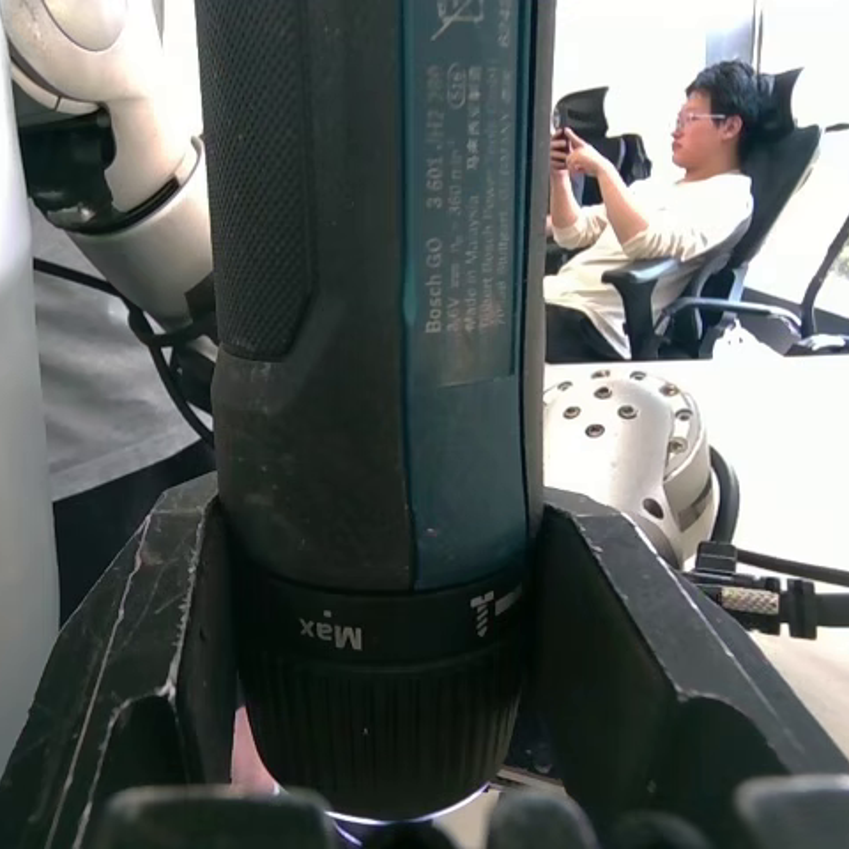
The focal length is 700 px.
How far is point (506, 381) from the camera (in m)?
0.069
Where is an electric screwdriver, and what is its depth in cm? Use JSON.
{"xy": [377, 128], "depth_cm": 6.0}
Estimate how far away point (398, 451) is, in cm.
6.7
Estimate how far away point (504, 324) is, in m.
0.067
